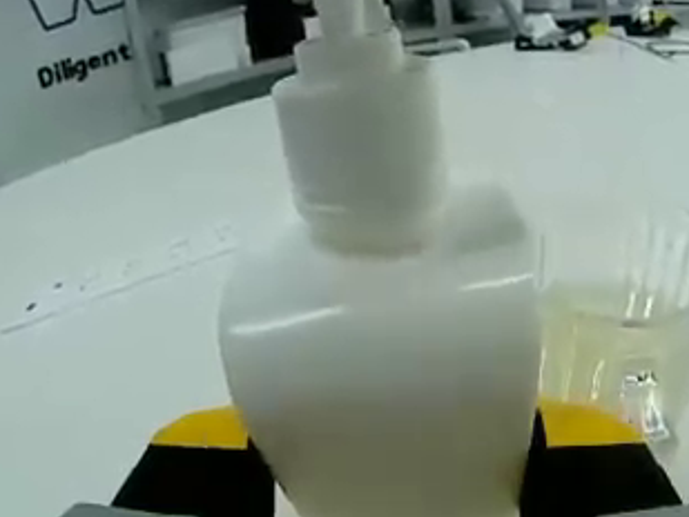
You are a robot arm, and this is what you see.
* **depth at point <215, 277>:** 33 centimetres.
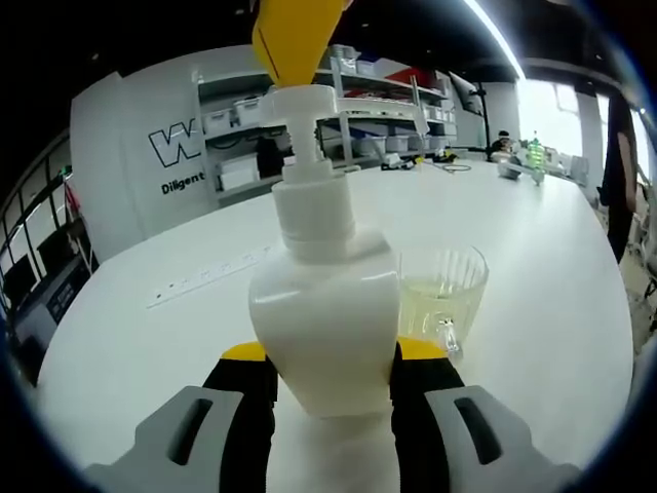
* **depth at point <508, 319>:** 16 centimetres.
